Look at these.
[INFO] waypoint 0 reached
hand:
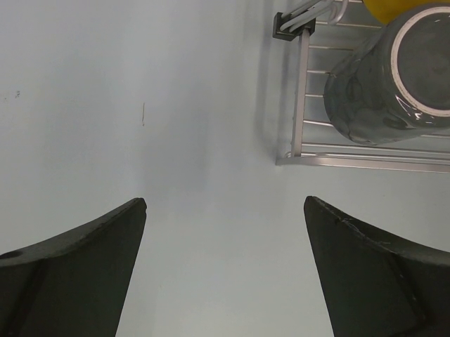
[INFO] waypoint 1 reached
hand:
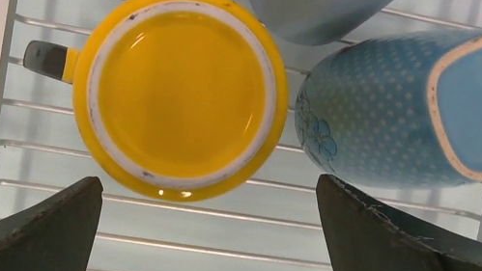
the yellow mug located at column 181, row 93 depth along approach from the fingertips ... 0.03 m.
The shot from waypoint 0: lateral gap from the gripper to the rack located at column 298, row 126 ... Right: 0.06 m.
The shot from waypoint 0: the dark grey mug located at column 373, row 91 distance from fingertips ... 0.13 m.
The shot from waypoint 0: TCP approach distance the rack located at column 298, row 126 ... 0.10 m.
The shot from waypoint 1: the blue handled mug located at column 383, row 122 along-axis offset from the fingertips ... 0.02 m.
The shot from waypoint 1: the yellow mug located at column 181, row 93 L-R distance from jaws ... Left: 0.01 m.
